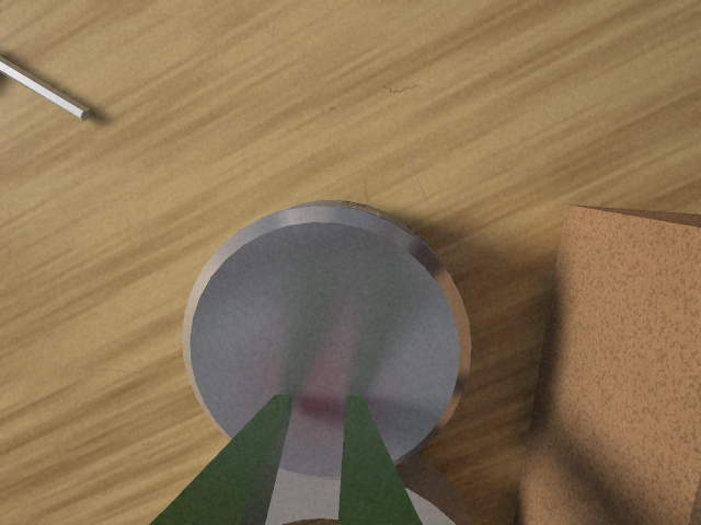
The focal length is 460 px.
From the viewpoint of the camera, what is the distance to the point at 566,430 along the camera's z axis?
137mm

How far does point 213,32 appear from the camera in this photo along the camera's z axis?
0.483 feet

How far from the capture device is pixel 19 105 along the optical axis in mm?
156

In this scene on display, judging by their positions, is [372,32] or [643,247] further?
[372,32]

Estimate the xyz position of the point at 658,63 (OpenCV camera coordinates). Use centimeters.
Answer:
(9.6, -6.2, 14.2)

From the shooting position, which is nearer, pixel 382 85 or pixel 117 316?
pixel 382 85

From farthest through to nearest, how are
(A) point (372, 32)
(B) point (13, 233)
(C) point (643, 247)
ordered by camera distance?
1. (B) point (13, 233)
2. (A) point (372, 32)
3. (C) point (643, 247)

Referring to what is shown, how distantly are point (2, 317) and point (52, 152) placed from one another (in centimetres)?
6.6

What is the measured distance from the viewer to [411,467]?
0.530ft

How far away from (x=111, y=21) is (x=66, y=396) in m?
0.137

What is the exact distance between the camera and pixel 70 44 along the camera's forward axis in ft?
0.494

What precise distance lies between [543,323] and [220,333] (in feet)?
0.357

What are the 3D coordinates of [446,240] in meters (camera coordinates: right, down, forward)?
(0.033, -0.008, 0.156)

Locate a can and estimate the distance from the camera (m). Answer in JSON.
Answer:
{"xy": [328, 331], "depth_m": 0.128}

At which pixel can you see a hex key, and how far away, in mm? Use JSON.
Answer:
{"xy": [44, 90], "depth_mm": 150}

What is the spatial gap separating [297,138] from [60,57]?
0.083 metres

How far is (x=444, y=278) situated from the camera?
12.5 cm

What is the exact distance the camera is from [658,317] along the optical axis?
9.8cm

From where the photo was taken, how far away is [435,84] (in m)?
0.147
